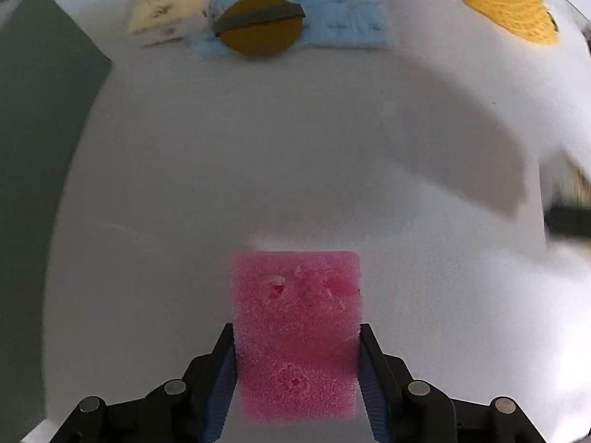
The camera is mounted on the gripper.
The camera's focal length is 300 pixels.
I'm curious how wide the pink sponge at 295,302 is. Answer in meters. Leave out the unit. 0.04
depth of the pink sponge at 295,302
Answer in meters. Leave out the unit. 0.10
